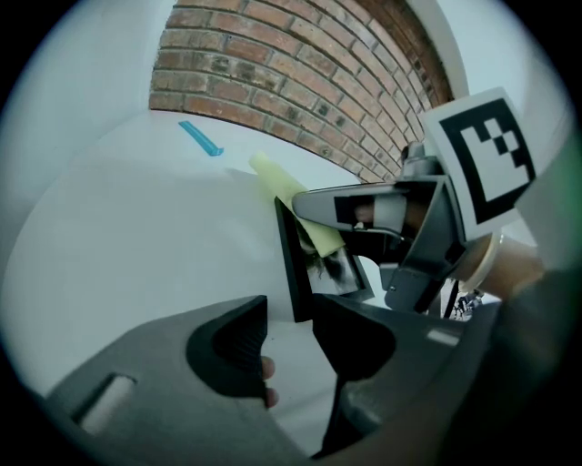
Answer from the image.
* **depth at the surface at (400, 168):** 622 millimetres
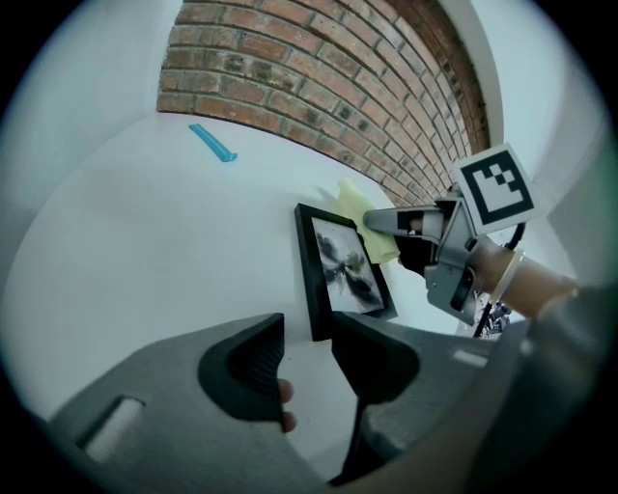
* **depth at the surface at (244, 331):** 63 millimetres
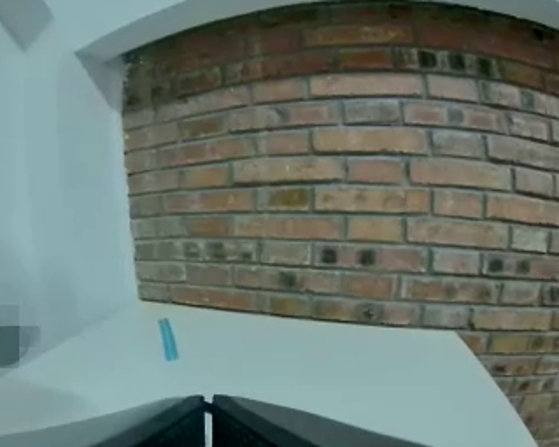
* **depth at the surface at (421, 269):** 539 millimetres
